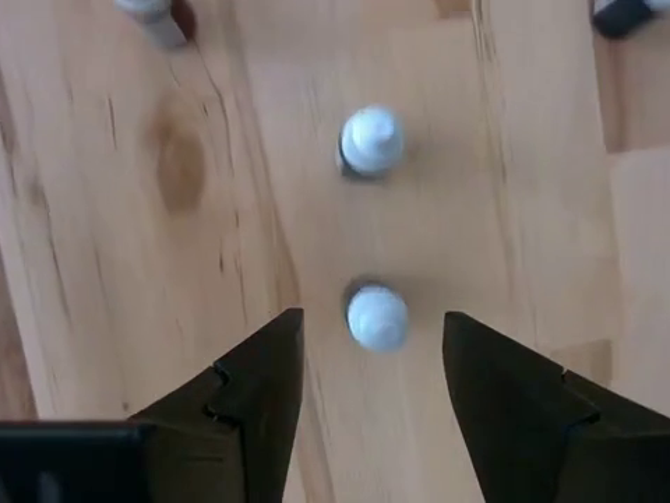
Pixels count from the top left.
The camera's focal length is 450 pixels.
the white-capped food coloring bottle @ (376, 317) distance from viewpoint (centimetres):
12.4
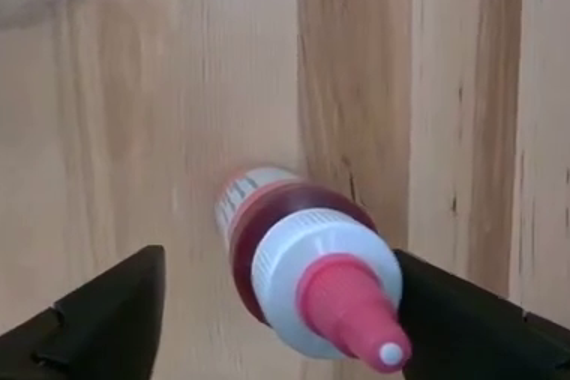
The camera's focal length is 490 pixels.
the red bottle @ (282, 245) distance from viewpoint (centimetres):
9.2
